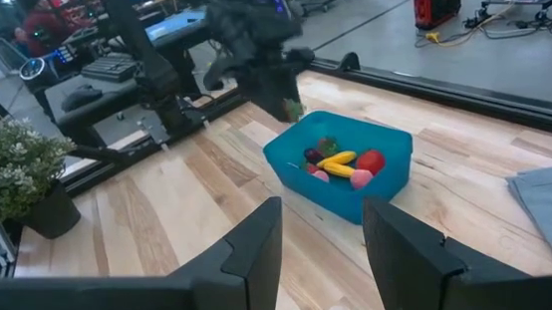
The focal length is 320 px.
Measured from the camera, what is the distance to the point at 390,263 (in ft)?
0.268

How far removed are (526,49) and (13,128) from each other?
3.053m

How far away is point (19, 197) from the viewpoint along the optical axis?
1.617ft

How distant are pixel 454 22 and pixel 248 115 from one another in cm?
327.2

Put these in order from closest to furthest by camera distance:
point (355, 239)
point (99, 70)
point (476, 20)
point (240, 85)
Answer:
1. point (355, 239)
2. point (240, 85)
3. point (99, 70)
4. point (476, 20)

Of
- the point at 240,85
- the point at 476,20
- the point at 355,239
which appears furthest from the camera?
the point at 476,20

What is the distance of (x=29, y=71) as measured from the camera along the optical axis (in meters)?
1.617

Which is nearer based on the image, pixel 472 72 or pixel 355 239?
pixel 355 239

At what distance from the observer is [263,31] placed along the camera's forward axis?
427mm

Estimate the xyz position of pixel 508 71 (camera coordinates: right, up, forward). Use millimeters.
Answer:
(1649, 593, 2182)

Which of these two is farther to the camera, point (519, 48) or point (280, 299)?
point (519, 48)

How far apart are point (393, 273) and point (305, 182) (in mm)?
353

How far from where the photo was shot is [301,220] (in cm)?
43.5

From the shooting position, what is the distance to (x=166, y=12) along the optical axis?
1.449 m

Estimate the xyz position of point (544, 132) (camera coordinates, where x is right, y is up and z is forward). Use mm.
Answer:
(370, 31, 422)

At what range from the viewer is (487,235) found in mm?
332

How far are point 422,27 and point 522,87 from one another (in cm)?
148.5

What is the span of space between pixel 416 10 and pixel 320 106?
121.76 inches

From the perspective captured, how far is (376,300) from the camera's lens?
12.47 inches

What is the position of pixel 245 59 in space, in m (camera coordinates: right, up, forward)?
(-0.038, 0.121, 0.410)

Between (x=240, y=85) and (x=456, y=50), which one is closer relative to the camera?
(x=240, y=85)

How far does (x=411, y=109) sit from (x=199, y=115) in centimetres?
47.3

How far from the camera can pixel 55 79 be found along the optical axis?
1615mm
